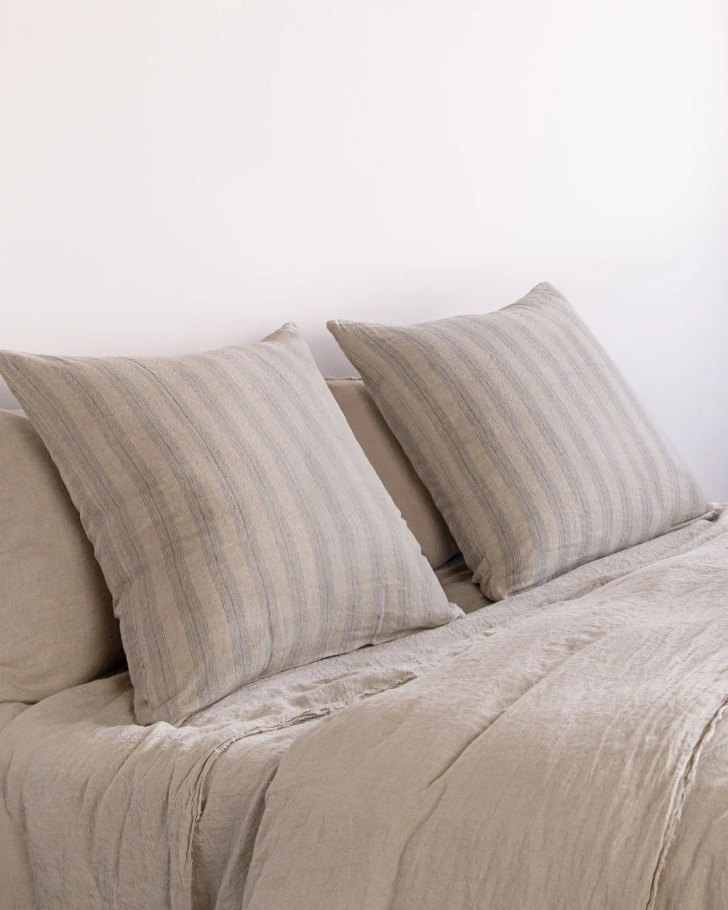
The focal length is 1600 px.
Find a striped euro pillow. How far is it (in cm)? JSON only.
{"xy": [522, 439], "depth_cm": 298.1}
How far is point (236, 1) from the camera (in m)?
3.150
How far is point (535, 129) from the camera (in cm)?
393.0
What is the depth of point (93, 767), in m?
2.263
